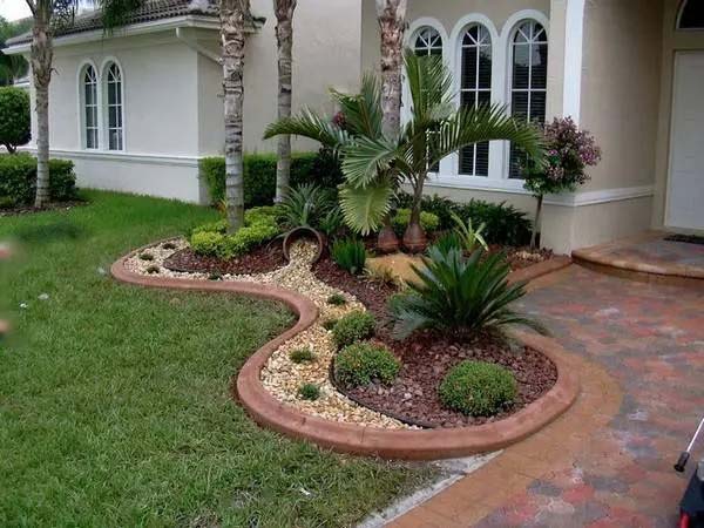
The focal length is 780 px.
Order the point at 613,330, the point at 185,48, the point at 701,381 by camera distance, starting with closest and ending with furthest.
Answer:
the point at 701,381 < the point at 613,330 < the point at 185,48

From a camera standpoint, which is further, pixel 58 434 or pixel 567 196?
pixel 567 196

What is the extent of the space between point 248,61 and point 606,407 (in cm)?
1092

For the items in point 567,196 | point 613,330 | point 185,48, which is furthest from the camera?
point 185,48

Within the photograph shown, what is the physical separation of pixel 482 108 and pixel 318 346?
11.1ft

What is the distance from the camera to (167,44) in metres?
14.2

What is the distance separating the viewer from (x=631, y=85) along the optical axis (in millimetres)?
9945

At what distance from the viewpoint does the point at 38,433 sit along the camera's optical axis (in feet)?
14.8

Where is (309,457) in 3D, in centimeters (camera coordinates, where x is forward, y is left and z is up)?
(432, 24, -107)

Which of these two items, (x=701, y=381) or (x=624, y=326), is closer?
(x=701, y=381)

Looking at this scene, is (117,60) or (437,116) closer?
(437,116)

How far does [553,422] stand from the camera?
4887 mm

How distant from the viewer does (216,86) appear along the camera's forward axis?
13898 mm

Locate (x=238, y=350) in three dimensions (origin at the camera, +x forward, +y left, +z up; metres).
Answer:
(5.93, 0.86, -0.65)

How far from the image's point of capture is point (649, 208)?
10.7 metres

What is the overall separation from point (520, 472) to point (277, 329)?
109 inches

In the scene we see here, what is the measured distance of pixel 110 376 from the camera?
5395 millimetres

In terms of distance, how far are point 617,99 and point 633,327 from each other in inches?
153

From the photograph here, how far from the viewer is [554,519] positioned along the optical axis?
3779mm

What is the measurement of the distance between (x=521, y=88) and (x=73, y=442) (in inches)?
317

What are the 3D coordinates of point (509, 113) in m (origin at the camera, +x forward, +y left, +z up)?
(10.75, -2.17, 2.07)

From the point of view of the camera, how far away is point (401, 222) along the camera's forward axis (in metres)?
9.08

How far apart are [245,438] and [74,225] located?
306 cm
